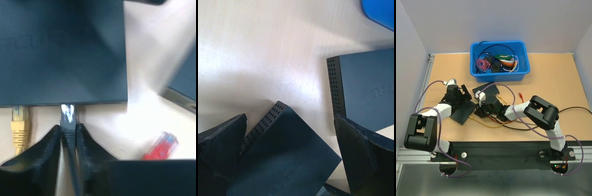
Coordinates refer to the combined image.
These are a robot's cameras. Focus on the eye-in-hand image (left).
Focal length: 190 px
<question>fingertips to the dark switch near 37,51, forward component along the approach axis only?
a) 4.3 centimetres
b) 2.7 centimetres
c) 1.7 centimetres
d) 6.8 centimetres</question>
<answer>a)</answer>
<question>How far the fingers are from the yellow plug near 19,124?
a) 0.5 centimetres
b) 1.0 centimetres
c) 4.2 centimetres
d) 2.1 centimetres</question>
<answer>c)</answer>
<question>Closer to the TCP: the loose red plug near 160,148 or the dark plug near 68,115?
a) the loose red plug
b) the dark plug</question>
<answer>b)</answer>
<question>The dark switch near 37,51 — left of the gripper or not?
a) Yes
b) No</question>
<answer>a)</answer>
